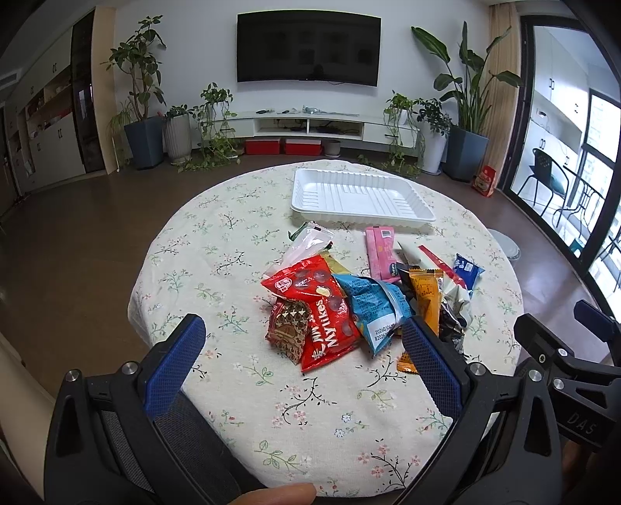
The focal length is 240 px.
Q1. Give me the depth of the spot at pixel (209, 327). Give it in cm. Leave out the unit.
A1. 25

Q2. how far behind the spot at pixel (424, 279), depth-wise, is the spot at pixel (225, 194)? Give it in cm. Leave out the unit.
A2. 25

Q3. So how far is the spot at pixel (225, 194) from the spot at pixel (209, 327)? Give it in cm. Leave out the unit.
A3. 34

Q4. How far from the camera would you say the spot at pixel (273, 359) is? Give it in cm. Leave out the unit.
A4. 23

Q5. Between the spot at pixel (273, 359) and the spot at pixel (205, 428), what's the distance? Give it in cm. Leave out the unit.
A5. 10

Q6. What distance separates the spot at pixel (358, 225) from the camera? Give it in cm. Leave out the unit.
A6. 43

